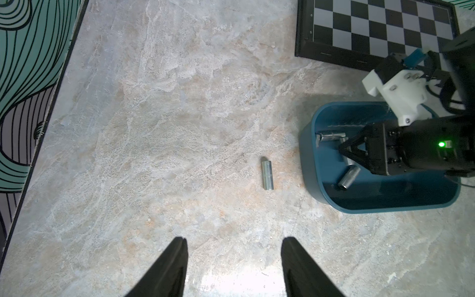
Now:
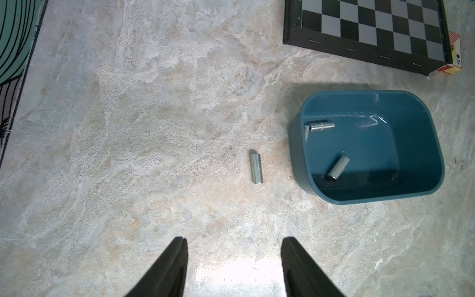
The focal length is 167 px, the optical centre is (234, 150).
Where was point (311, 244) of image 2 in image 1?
[321, 253]
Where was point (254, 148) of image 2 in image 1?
[266, 155]
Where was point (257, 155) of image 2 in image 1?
[268, 162]
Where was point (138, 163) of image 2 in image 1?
[156, 166]
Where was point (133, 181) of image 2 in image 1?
[150, 183]
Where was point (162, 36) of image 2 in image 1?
[181, 49]
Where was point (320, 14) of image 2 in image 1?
[332, 28]
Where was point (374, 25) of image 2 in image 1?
[385, 39]
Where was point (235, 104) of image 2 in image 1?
[247, 113]
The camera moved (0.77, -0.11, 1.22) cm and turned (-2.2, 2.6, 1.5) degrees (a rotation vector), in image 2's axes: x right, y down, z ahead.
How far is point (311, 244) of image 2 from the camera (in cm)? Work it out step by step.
In image 1: (321, 253)
Lens distortion: small, but non-square pixels can throw off triangulation
Depth ~ 28.5 cm
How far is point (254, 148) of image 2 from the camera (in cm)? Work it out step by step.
In image 1: (266, 155)
Lens distortion: small
Without the rotation = (266, 155) rotated by (2.2, -2.6, -1.5) degrees = (258, 148)
Disparity in x = 258 - 254 = 4 px, too small to triangulate
Depth ~ 30.1 cm
